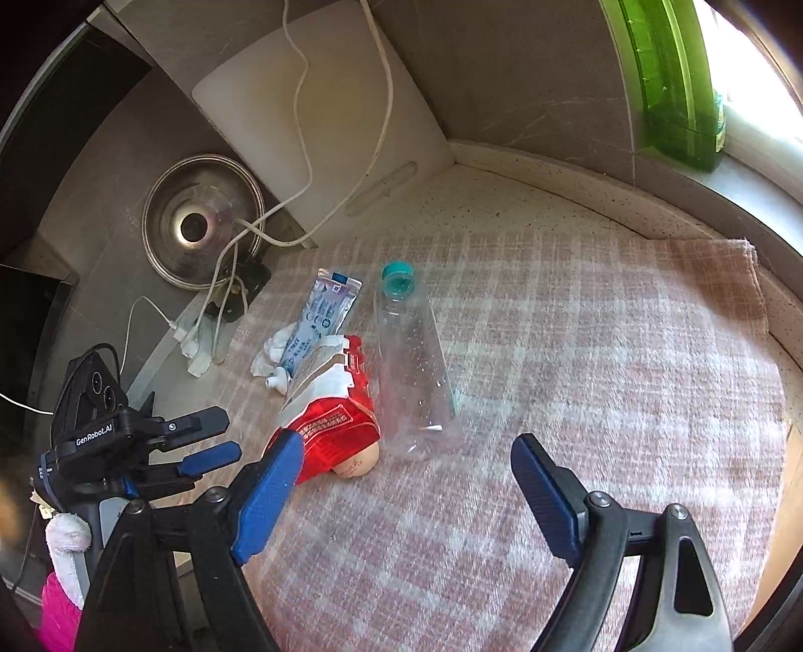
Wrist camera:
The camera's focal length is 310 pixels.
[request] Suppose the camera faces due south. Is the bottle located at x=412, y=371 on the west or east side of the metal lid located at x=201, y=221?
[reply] west
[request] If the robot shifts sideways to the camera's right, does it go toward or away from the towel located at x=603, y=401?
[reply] toward
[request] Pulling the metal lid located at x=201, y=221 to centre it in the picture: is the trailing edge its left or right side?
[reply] left
